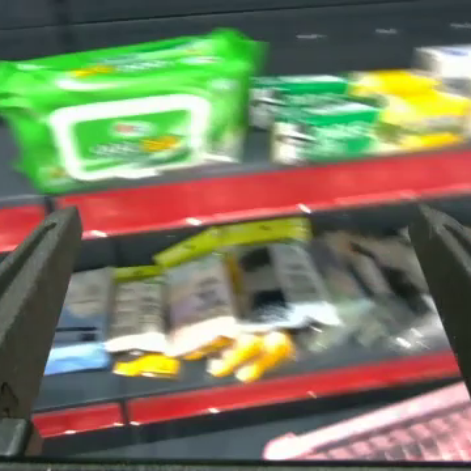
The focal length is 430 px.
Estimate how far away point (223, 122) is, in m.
0.370
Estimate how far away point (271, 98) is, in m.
0.421
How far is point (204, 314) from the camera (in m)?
0.814
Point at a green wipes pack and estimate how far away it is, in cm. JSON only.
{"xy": [128, 111], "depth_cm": 34.1}
